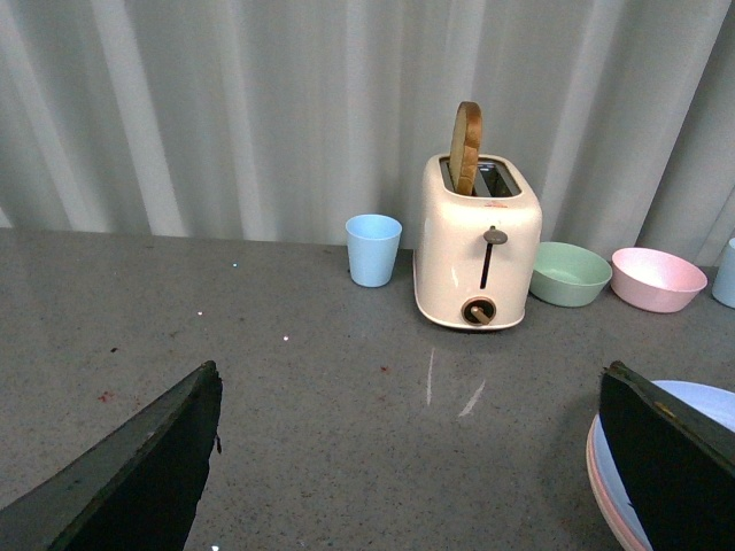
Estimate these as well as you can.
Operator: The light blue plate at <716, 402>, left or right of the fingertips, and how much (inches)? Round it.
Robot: Roughly 12 in right.
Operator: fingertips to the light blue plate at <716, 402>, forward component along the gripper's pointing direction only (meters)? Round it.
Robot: 0.22 m ahead.
